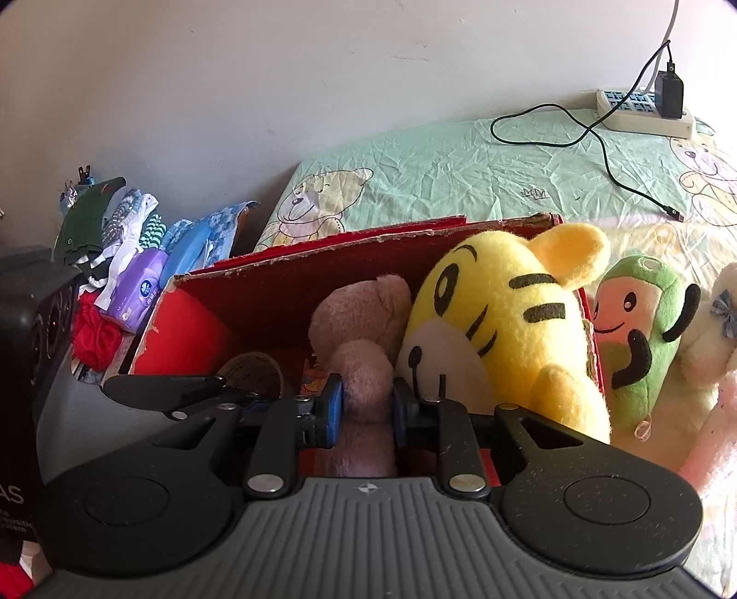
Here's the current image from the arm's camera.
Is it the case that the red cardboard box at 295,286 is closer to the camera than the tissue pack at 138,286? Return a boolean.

true

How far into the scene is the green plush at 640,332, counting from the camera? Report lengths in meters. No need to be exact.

0.14

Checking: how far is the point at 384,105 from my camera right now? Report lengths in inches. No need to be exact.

20

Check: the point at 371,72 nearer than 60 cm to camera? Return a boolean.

true

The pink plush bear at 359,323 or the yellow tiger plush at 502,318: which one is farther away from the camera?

pink plush bear

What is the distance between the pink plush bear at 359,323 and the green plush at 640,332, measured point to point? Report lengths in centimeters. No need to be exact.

16

